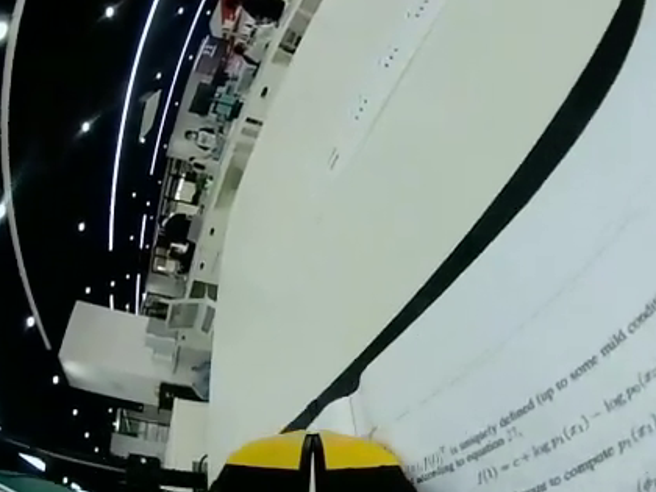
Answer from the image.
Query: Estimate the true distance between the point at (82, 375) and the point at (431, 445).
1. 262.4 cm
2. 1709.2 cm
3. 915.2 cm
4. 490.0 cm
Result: 4
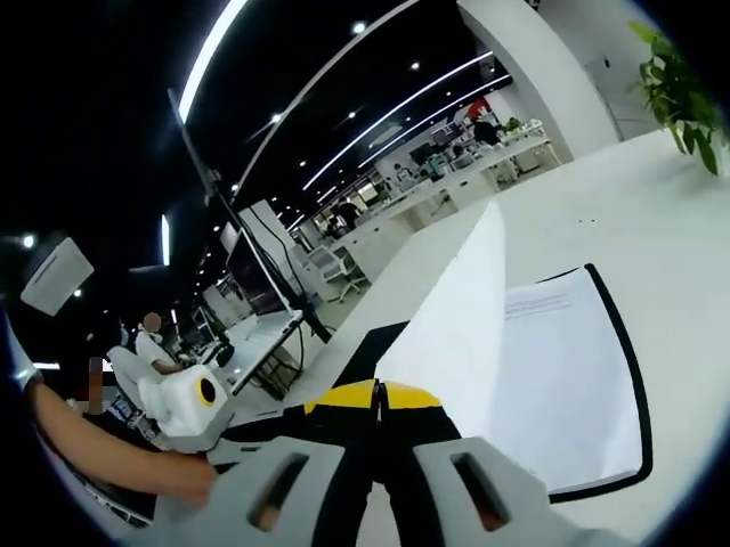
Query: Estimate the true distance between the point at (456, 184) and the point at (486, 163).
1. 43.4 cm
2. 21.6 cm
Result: 1
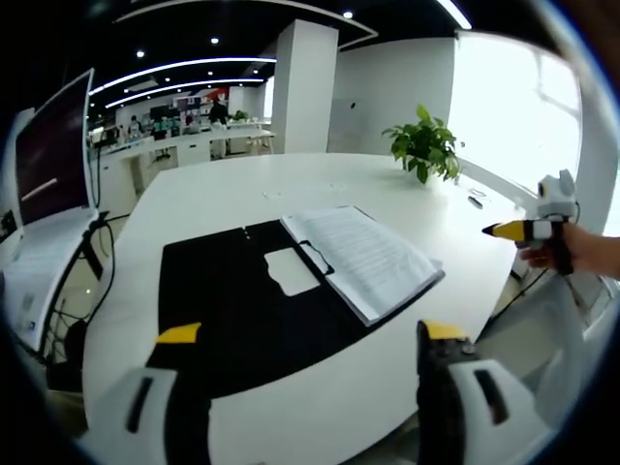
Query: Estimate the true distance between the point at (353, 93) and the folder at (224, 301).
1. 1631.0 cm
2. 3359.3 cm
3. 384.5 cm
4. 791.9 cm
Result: 3
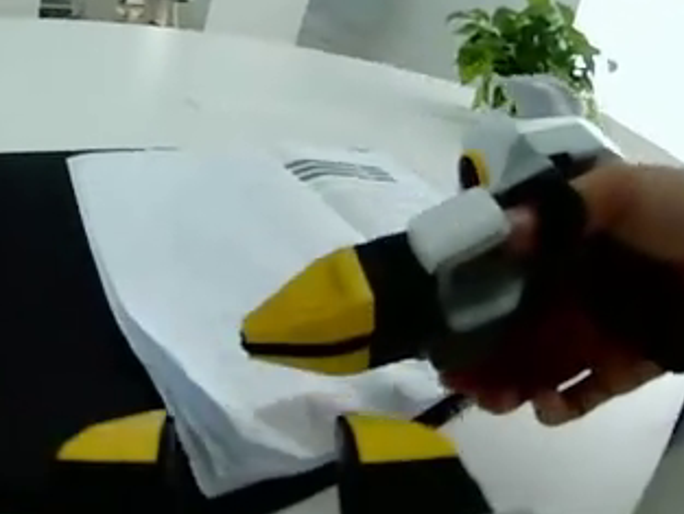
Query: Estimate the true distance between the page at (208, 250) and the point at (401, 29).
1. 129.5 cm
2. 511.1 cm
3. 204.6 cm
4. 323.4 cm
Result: 4
